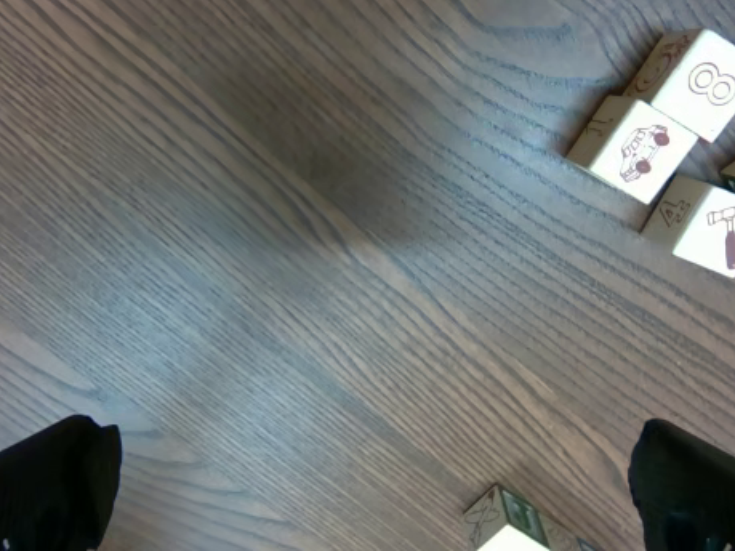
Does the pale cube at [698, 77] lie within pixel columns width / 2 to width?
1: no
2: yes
2
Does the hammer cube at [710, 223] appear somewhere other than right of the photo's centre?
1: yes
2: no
2
